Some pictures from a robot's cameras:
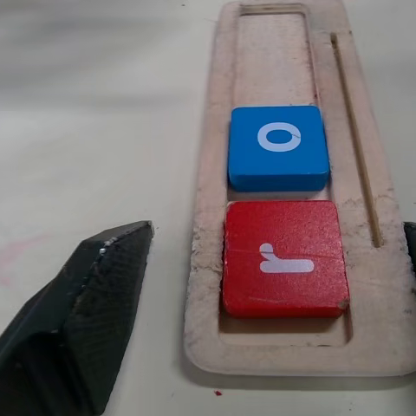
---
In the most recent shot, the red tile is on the right.
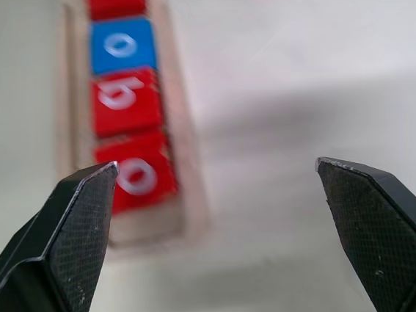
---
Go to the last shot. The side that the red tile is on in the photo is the left.
